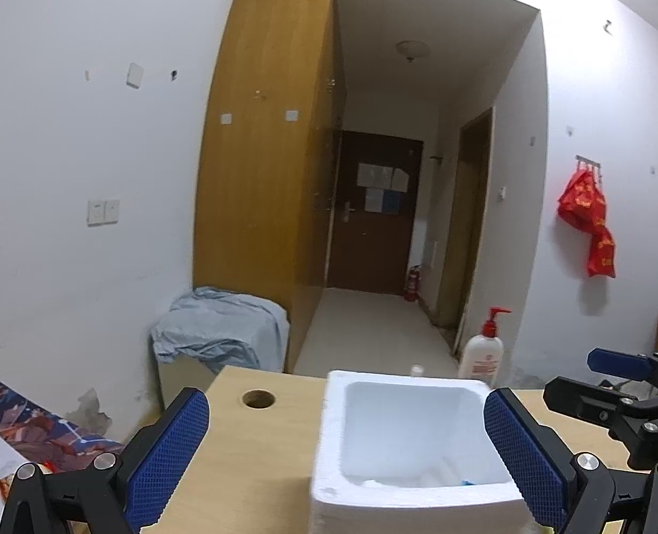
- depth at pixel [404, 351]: 2.58 m.
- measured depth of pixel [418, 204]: 4.10 m.
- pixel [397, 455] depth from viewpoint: 0.33 m.
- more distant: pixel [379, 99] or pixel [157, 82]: Pixel [379, 99].
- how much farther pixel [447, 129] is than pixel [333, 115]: 0.74 m.
